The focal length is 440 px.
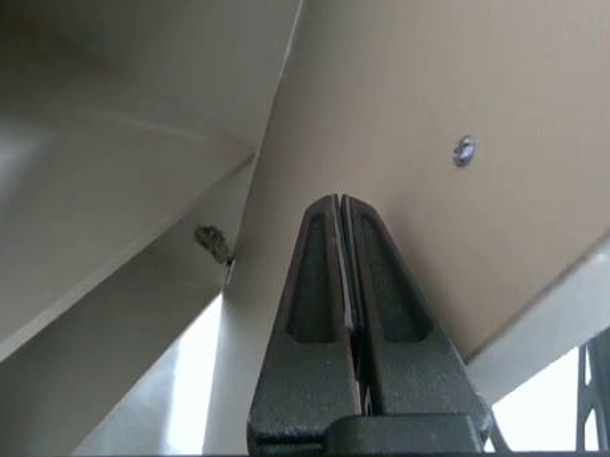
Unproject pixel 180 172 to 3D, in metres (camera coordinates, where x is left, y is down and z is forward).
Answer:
(0.124, -0.056, 0.431)

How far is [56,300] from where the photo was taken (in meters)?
0.303

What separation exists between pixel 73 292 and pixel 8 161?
153 mm

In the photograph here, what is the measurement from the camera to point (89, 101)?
0.464 metres

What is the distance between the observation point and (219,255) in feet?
1.920

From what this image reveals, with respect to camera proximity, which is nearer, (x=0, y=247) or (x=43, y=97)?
(x=0, y=247)

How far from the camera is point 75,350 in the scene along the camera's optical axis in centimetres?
54.6

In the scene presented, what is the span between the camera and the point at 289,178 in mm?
313

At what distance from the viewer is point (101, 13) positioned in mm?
476

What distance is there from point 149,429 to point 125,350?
16.6cm

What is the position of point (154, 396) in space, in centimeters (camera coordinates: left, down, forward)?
(23.5, 26.3, 67.0)

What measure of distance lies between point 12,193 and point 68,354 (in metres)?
0.269

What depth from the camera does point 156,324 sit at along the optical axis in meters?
0.611

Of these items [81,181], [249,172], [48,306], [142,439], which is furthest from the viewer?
[142,439]

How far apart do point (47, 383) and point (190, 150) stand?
0.329 metres

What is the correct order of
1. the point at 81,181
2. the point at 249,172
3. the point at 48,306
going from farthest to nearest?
1. the point at 249,172
2. the point at 81,181
3. the point at 48,306

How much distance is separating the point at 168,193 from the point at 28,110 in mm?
169

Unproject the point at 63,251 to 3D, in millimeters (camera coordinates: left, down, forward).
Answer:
(187, 18, 333)

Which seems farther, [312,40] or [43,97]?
[43,97]

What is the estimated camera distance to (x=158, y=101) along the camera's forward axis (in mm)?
500

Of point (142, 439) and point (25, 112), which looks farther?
point (142, 439)

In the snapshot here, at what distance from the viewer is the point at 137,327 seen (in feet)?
1.961

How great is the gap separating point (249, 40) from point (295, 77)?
0.089 metres
